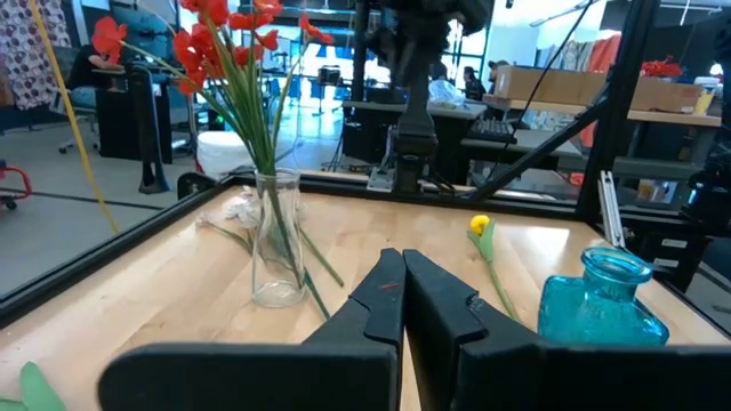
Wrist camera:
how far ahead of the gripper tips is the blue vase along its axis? Approximately 126 mm.
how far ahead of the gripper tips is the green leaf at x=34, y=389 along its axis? Approximately 115 mm.
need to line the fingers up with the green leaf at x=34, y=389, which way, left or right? Left.
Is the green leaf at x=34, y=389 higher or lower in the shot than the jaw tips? Lower.
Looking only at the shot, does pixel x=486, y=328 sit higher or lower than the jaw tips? Lower.
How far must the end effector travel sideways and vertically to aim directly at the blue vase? Right: 150 mm and down: 105 mm.
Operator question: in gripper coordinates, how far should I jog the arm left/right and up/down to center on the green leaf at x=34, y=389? Left: 261 mm and down: 166 mm.
